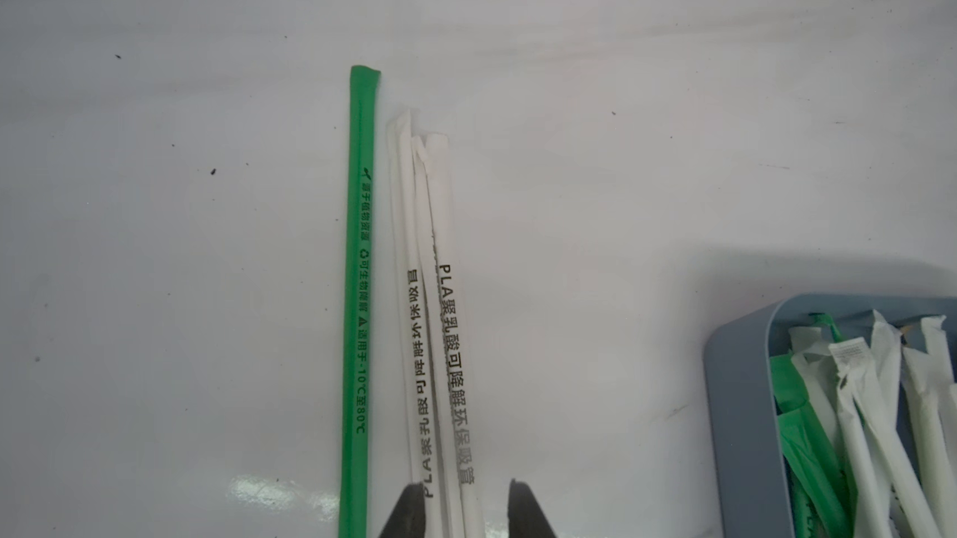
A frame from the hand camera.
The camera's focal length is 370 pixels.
Test item: indicate whether the green straw at x=359, y=317 is located left or right of the gripper.
Left, I think.
What's the distance from my viewpoint to the green straw at x=359, y=317? (in inches)
About 6.6 inches.
